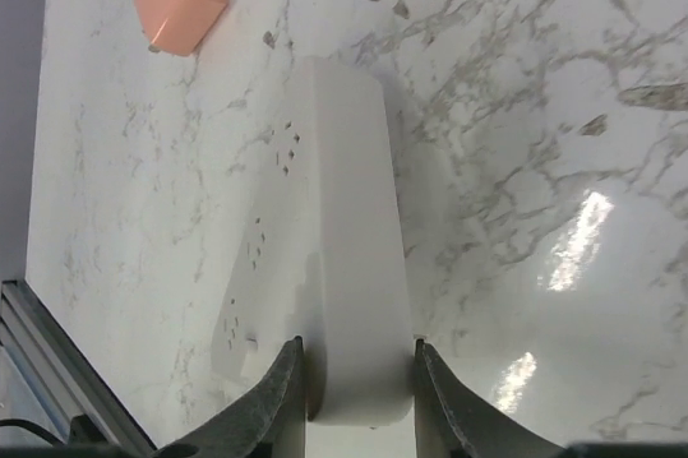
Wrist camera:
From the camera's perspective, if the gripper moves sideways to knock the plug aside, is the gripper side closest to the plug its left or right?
Left
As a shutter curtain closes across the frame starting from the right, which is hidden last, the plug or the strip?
The plug
